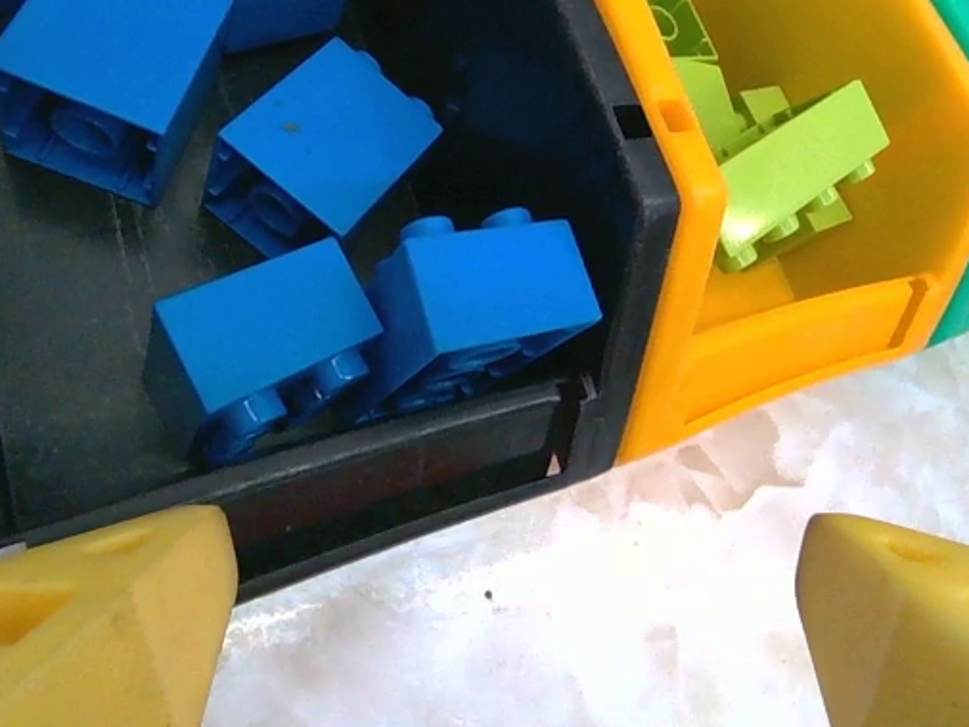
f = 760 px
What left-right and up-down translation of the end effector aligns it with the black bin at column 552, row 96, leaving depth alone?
0.7 cm to the right, then 3.9 cm up.

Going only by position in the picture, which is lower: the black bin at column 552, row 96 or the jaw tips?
The jaw tips.

